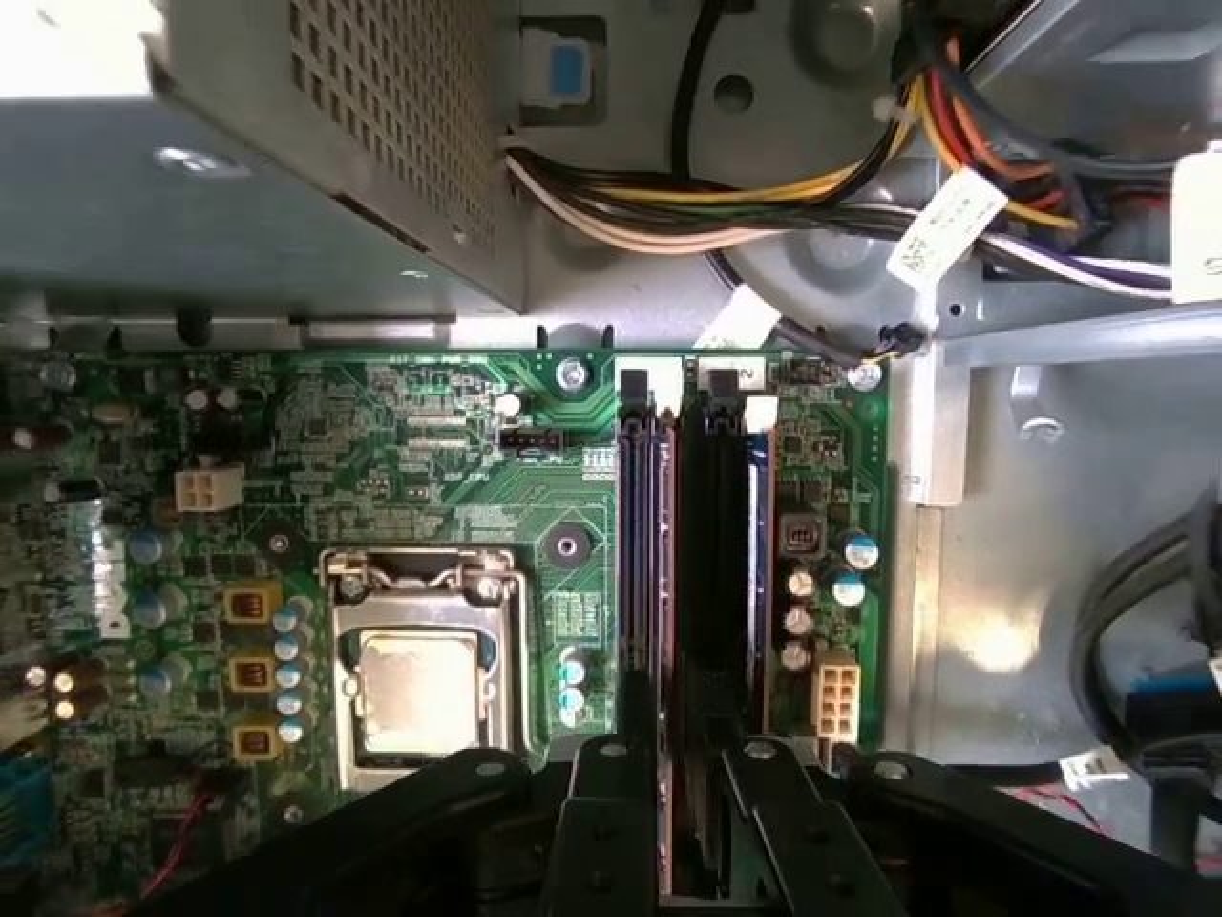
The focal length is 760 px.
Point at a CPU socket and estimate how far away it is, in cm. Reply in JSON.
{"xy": [426, 619], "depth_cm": 19.2}
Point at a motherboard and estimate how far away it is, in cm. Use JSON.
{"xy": [298, 577], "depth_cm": 19.6}
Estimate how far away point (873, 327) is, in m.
0.194
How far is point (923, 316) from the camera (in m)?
0.191
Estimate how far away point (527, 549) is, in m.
0.194
